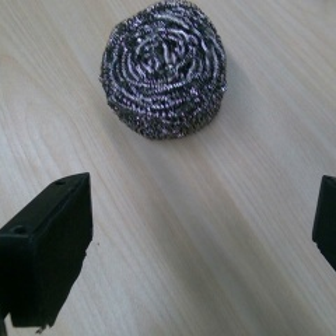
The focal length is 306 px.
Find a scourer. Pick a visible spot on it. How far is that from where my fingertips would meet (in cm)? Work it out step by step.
Where the fingertips would meet: pixel (197, 185), depth ≈ 11.2 cm
Scourer: pixel (165, 66), depth ≈ 12.6 cm
Forward = object depth - fingertip depth = 12.6 - 11.2 = 1.4 cm
Right of the fingertips ≈ -1.2 cm
Down from the fingertips ≈ -4.9 cm
Total distance = √(forward² + right² + down²) = √(1.4² + (-1.2)² + (-4.9)²) = 5.2 cm
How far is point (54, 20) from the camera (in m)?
0.18
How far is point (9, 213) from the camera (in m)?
0.16
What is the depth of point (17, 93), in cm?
17.4
